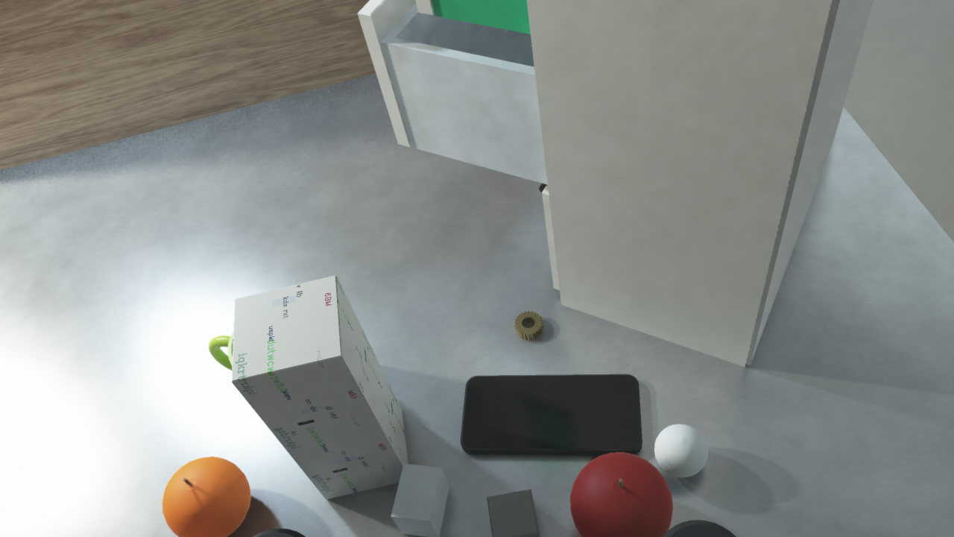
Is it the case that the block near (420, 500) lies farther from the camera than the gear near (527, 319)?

nope

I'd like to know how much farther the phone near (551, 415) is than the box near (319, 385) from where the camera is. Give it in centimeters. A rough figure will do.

~14 centimetres

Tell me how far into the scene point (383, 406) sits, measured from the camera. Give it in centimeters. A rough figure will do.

~58 centimetres

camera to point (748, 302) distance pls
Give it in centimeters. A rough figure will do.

~58 centimetres

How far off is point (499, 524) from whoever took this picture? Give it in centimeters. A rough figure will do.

~56 centimetres

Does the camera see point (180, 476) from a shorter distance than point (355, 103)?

yep

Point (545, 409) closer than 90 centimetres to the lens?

yep

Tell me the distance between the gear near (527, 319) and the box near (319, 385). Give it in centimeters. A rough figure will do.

~25 centimetres

